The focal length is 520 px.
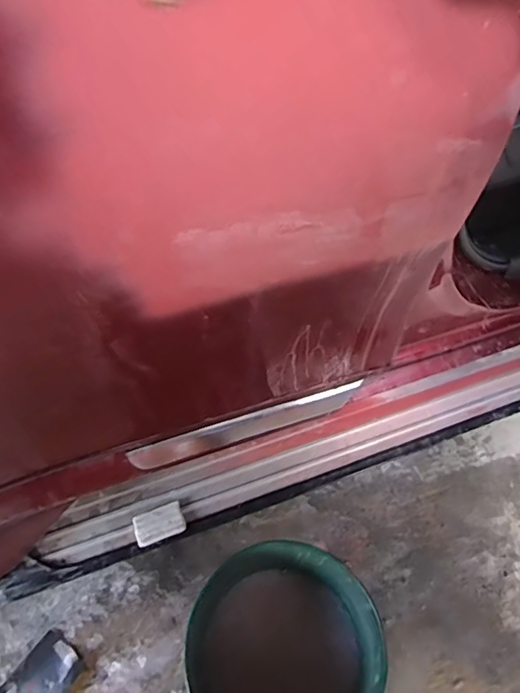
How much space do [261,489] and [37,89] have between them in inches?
29.04

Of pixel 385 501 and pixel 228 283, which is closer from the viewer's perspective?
pixel 228 283

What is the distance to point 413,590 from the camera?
1.128 m

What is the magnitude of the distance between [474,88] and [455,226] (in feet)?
0.492

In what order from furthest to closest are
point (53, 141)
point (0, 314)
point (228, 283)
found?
point (228, 283) → point (0, 314) → point (53, 141)

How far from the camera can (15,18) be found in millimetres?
235

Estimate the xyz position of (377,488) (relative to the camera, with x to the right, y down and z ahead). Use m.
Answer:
(0.282, 0.339, 1.247)

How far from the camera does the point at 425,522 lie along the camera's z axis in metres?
1.206

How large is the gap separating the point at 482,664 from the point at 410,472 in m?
0.406

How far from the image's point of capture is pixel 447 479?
127.0 centimetres

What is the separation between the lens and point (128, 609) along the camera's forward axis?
3.615 feet

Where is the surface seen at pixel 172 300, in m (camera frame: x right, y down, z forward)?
(-0.070, -0.036, 0.414)

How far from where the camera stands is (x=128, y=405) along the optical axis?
0.534m

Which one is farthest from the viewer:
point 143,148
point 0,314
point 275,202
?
point 275,202

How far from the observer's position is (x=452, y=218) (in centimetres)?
46.4

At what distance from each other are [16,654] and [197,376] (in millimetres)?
890

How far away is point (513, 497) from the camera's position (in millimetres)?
1253

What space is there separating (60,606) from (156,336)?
0.913 m

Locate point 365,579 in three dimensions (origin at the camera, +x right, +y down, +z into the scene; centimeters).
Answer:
(22.9, 50.7, 114.1)

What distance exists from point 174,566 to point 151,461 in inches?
25.46

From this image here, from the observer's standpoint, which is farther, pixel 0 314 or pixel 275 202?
pixel 275 202

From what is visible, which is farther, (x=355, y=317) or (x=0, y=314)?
(x=355, y=317)

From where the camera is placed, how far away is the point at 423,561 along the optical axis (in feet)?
3.803
